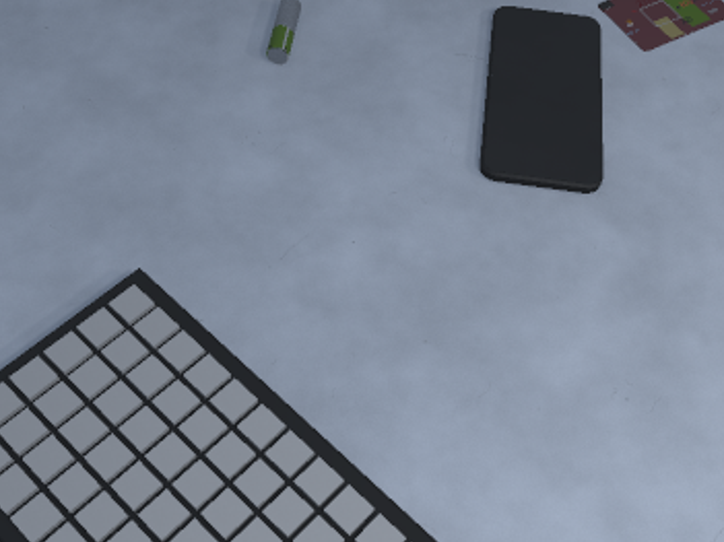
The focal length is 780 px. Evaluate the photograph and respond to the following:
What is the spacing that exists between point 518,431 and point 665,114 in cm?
24.8

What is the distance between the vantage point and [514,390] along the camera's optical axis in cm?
39.3

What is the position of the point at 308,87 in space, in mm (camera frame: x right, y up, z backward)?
(-34, 116, -506)

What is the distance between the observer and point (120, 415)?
0.363m

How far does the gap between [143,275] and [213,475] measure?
11.8cm

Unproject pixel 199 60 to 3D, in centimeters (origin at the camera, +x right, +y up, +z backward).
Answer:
(-10.4, 13.5, -51.6)

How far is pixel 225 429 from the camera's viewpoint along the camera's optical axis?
362 millimetres

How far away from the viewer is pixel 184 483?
34.6 cm

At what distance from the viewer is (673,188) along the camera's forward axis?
46.9cm

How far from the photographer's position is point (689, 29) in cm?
54.6

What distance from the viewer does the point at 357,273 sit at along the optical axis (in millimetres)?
430

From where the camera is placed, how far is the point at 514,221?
0.452m

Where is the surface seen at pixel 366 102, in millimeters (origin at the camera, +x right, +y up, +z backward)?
(3, 106, -501)

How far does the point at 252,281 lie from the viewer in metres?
0.425
